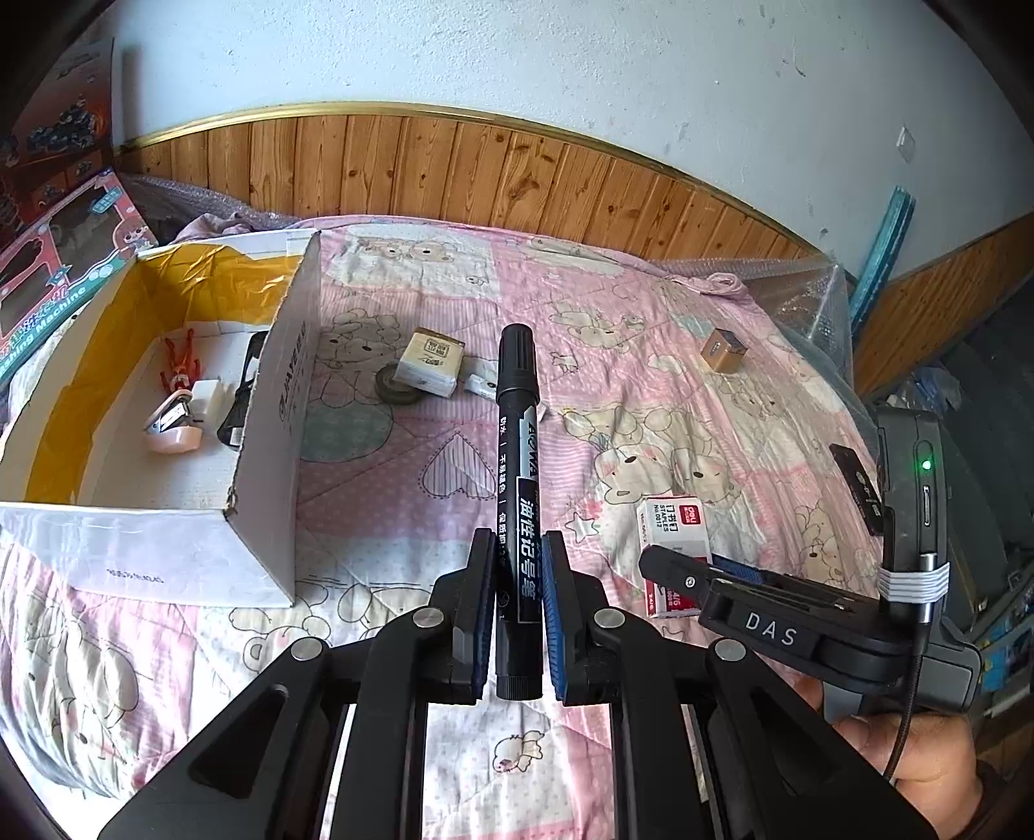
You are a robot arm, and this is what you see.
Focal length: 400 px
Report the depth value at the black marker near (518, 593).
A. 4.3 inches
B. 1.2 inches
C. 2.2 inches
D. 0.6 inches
A
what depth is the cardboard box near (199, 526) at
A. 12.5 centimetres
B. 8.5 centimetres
A
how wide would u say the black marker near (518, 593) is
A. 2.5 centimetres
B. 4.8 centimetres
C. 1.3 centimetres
C
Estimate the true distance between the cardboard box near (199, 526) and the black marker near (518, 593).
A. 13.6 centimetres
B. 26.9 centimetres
A
